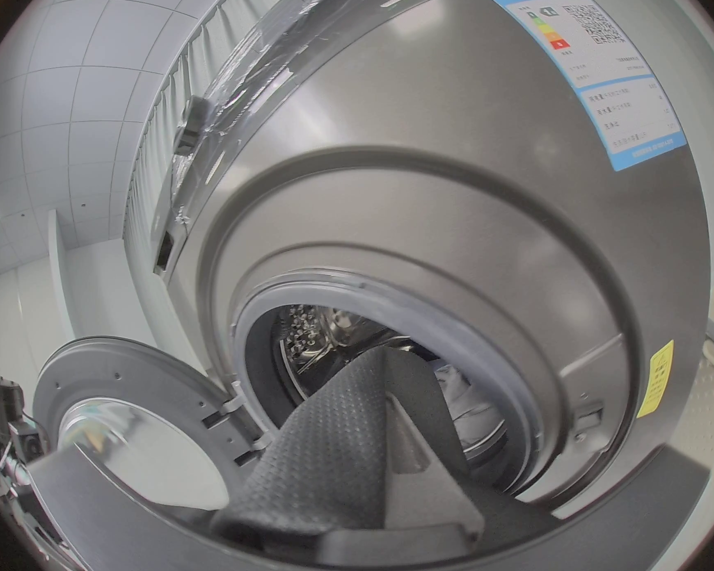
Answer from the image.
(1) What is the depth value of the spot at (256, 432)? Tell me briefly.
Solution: The camera sees the spot at (256, 432) at a depth of 27.1 cm.
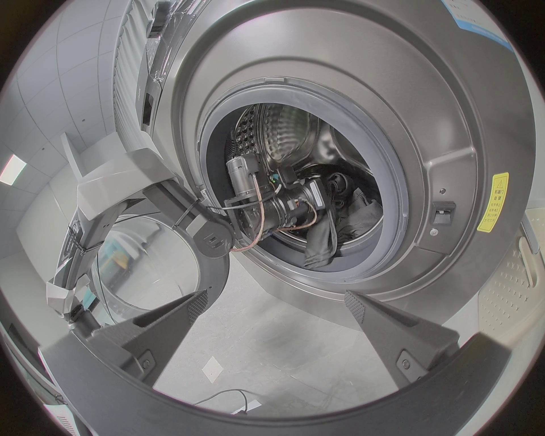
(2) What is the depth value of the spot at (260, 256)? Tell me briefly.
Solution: The camera sees the spot at (260, 256) at a depth of 37.3 cm.
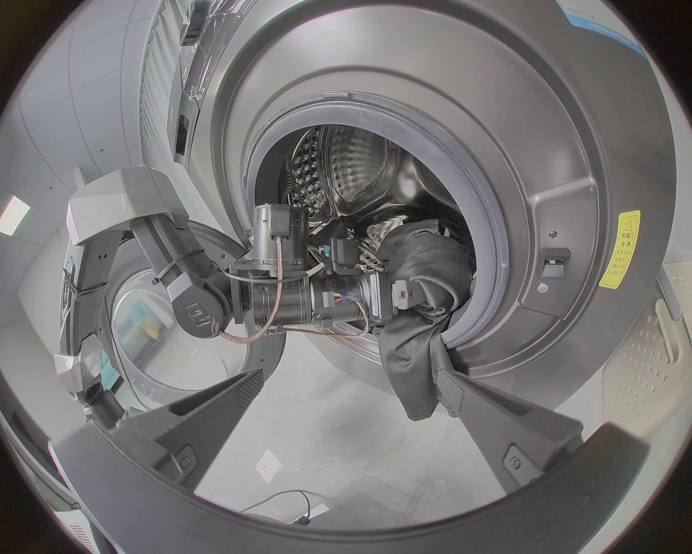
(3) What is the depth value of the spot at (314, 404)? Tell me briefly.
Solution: The camera sees the spot at (314, 404) at a depth of 55.7 cm.
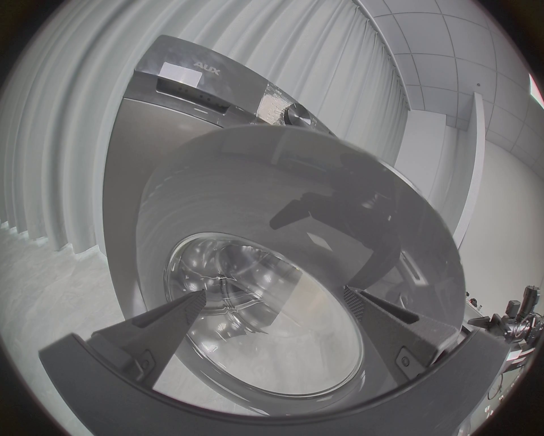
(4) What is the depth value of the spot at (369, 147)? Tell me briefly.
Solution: The camera sees the spot at (369, 147) at a depth of 133.2 cm.
